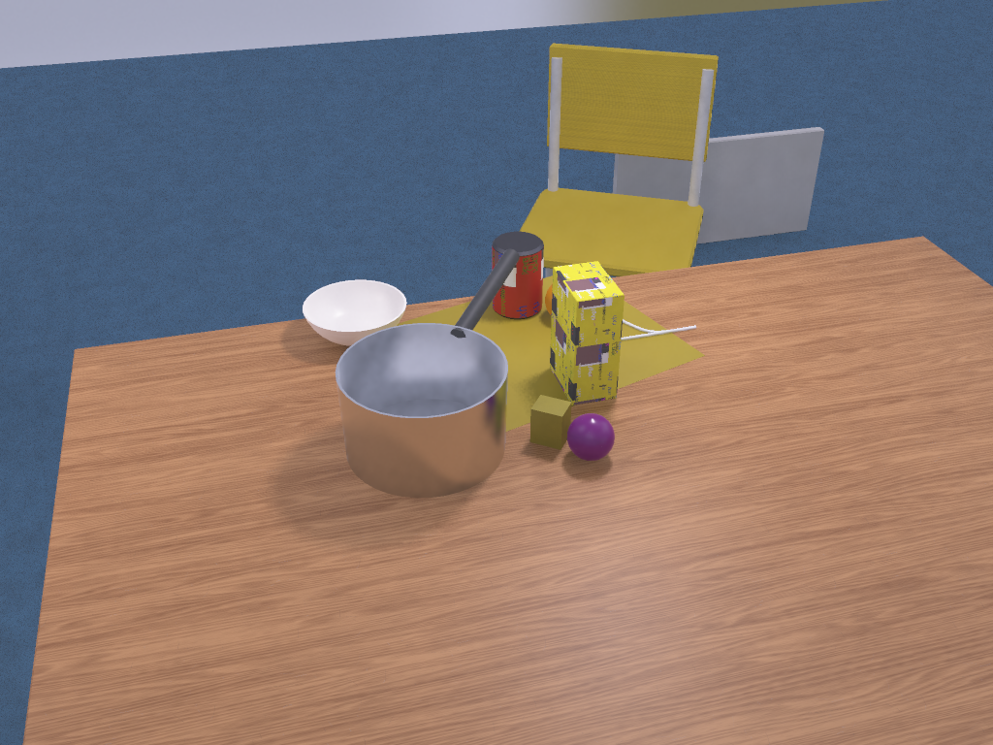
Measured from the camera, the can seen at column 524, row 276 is 147 cm away.
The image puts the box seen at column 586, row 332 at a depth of 128 cm.
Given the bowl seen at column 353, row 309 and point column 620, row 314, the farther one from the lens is the bowl seen at column 353, row 309.
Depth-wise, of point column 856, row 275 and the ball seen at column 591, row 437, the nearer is the ball seen at column 591, row 437.
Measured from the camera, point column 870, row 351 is 144 cm away.
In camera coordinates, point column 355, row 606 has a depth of 104 cm.
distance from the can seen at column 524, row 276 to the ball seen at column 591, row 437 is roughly 35 cm
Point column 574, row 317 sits 127 cm from the camera.
